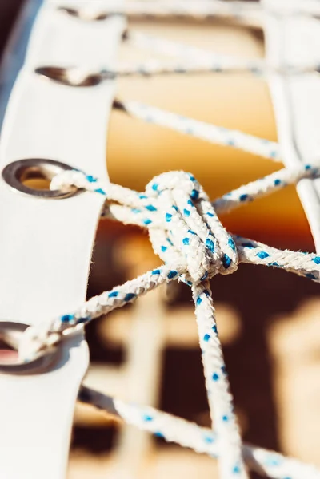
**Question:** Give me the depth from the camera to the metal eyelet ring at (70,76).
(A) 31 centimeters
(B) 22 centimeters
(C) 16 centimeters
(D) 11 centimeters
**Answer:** A

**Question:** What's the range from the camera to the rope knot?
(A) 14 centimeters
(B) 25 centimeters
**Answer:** B

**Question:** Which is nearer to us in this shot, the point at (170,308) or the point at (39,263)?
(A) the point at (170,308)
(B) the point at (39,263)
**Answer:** B

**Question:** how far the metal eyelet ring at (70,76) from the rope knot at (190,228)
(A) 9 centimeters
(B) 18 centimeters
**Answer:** A

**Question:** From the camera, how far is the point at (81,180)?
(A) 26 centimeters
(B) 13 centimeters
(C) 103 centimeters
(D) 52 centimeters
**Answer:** A

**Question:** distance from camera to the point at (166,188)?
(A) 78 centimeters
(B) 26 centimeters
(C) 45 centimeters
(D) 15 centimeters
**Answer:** B

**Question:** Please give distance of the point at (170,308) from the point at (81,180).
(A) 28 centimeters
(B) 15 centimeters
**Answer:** B

